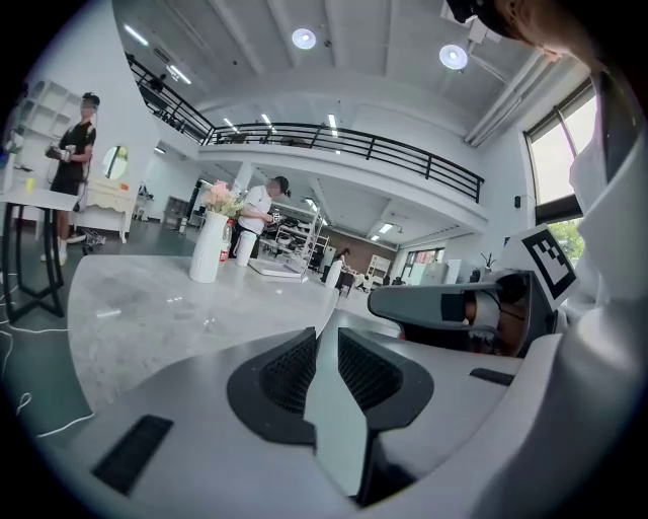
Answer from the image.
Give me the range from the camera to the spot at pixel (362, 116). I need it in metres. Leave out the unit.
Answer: 3.010
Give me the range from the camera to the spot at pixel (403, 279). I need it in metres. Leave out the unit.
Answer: 5.852
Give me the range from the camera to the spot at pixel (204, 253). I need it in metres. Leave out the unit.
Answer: 0.428
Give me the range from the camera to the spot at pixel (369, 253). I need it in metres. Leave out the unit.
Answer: 6.344
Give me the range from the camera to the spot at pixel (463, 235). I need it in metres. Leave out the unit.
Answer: 2.925
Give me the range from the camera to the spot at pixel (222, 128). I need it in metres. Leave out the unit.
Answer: 3.601
